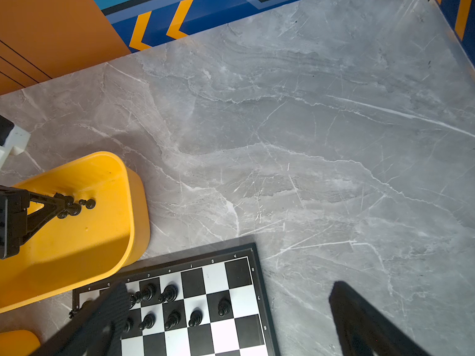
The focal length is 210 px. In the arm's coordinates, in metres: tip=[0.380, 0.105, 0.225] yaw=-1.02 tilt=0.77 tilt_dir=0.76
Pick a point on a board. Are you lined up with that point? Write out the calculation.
Board: at (232, 339)
Going straight down, the gripper lands at: (255, 255)
Offset right in the picture ≈ -0.032 m
Offset up in the picture ≈ -0.093 m
Picture right, in the arm's axes = (cos(yaw), sin(yaw)) = (cos(-1.02), sin(-1.02)) = (0.523, -0.852)
Picture up, in the arm's axes = (-sin(yaw), cos(yaw)) = (0.852, 0.523)
Move = offset right × picture right + offset up × picture up = -0.032 × (0.523, -0.852) + (-0.093) × (0.852, 0.523) = (-0.096, -0.021) m
Goal = tip + move = (0.380, 0.105) + (-0.096, -0.021) = (0.284, 0.084) m
Distance to move = √((-0.096)² + (-0.021)²) = 0.098 m
Lined up (within 0.02 m)? 0.098 ≥ 0.02, so no
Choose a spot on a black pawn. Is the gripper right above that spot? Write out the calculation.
Black pawn: at (195, 321)
Going straight down, the gripper lands at: (255, 255)
Offset right in the picture ≈ -0.075 m
Offset up in the picture ≈ -0.071 m
Picture right, in the arm's axes = (cos(yaw), sin(yaw)) = (cos(-1.02), sin(-1.02)) = (0.523, -0.852)
Picture up, in the arm's axes = (-sin(yaw), cos(yaw)) = (0.852, 0.523)
Move = offset right × picture right + offset up × picture up = -0.075 × (0.523, -0.852) + (-0.071) × (0.852, 0.523) = (-0.100, 0.027) m
Goal = tip + move = (0.380, 0.105) + (-0.100, 0.027) = (0.280, 0.132) m
Distance to move = √((-0.100)² + 0.027²) = 0.104 m
Lined up (within 0.02 m)? 0.104 ≥ 0.02, so no
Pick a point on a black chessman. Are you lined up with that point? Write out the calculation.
Black chessman: at (170, 293)
Going straight down, the gripper lands at: (255, 255)
Offset right in the picture ≈ -0.112 m
Offset up in the picture ≈ -0.044 m
Picture right, in the arm's axes = (cos(yaw), sin(yaw)) = (cos(-1.02), sin(-1.02)) = (0.523, -0.852)
Picture up, in the arm's axes = (-sin(yaw), cos(yaw)) = (0.852, 0.523)
Move = offset right × picture right + offset up × picture up = -0.112 × (0.523, -0.852) + (-0.044) × (0.852, 0.523) = (-0.096, 0.072) m
Goal = tip + move = (0.380, 0.105) + (-0.096, 0.072) = (0.284, 0.177) m
Distance to move = √((-0.096)² + 0.072²) = 0.120 m
Lined up (within 0.02 m)? 0.120 ≥ 0.02, so no
